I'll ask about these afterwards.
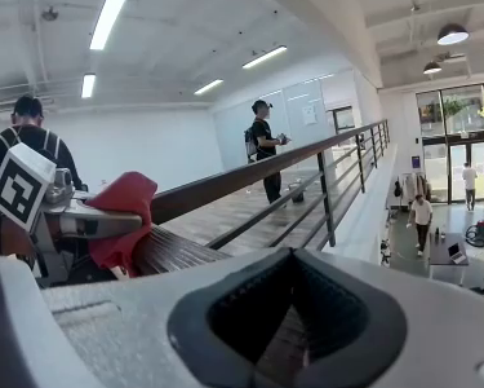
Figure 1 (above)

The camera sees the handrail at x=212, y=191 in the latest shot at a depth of 0.69 m.
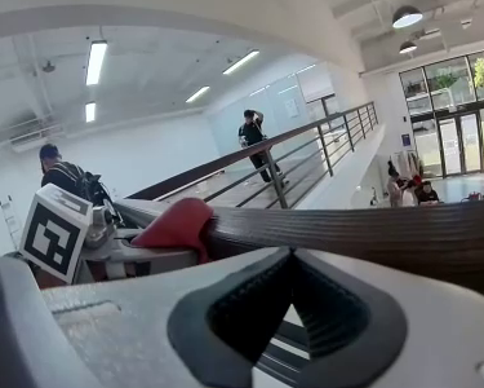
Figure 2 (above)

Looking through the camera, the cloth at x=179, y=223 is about 0.25 m away.
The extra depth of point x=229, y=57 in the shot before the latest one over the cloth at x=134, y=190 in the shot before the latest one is 4.22 m.
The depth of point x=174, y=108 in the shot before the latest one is 5.93 m.
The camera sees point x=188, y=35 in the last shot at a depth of 3.32 m.
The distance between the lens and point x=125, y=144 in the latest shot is 5.64 m.
